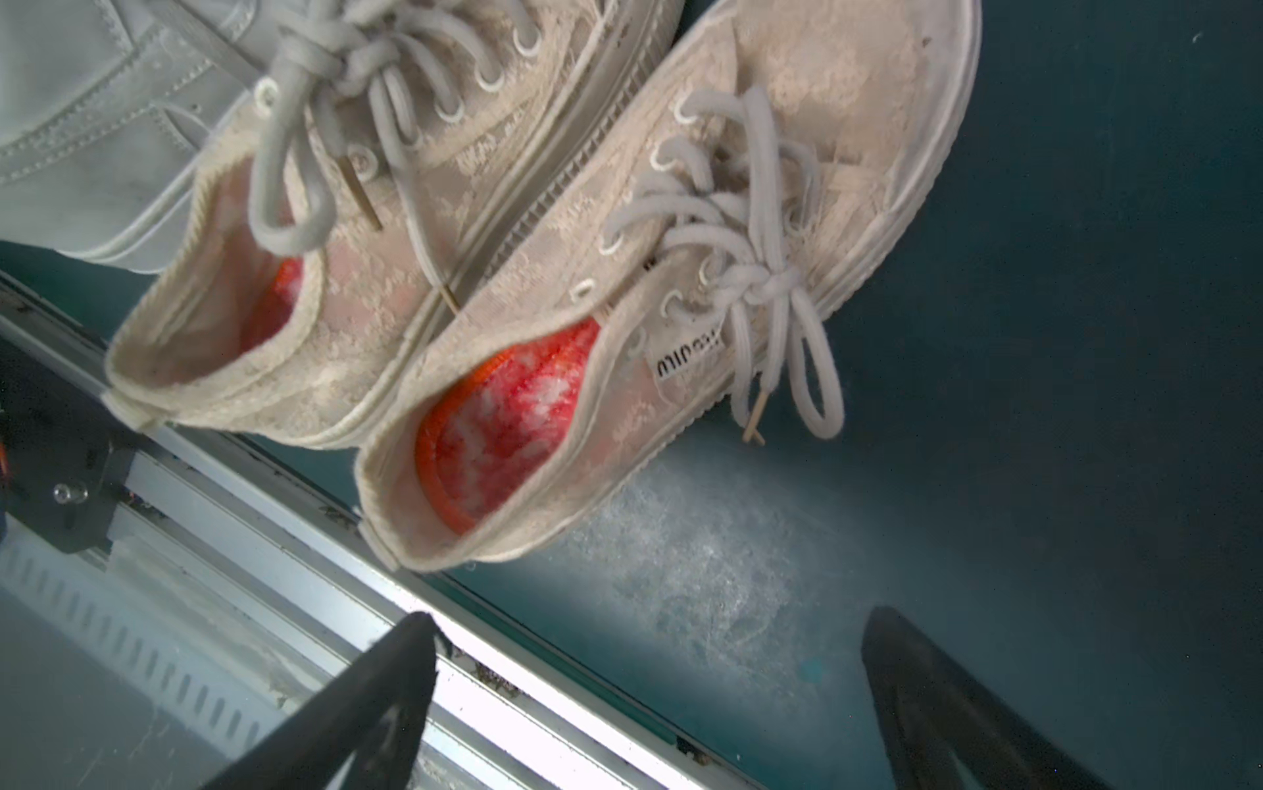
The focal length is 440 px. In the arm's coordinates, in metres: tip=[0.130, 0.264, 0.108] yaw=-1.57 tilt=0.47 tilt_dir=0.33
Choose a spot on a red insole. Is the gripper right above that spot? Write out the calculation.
Red insole: pixel (505, 417)
Going straight down, the gripper lands at: (673, 509)
Gap right in the picture ≈ -0.046 m
Gap up in the picture ≈ 0.043 m
Picture right, in the arm's axes = (cos(yaw), sin(yaw)) = (cos(-1.57), sin(-1.57)) = (0.001, -1.000)
Picture up, in the arm's axes = (-sin(yaw), cos(yaw)) = (1.000, 0.001)
Move = gap right × picture right + gap up × picture up = -0.046 × (0.001, -1.000) + 0.043 × (1.000, 0.001) = (0.043, 0.046) m
Target = tip + move = (0.130, 0.264) + (0.043, 0.046) = (0.173, 0.310) m
Distance to move = √(0.043² + 0.046²) = 0.063 m
Lined up (within 0.02 m)? 0.063 ≥ 0.02, so no
